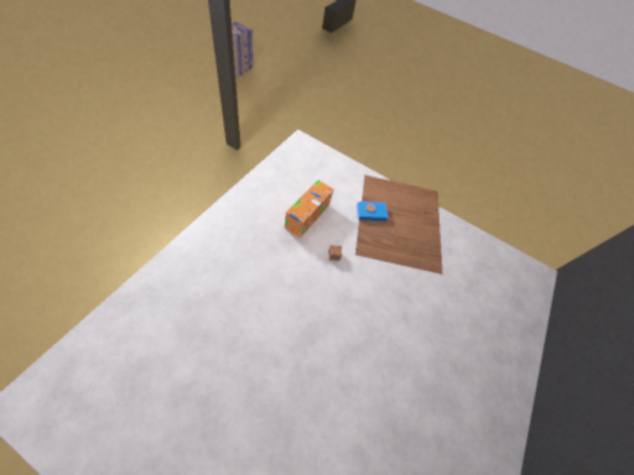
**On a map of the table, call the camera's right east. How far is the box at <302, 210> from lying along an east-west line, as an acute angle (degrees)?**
56

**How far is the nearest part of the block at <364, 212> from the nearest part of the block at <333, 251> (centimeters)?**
14.1

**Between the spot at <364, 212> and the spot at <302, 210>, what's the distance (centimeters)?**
22.8

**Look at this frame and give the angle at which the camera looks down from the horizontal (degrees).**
56

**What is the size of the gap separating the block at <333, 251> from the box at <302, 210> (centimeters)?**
9.2

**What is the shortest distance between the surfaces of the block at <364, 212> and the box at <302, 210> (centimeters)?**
9.2

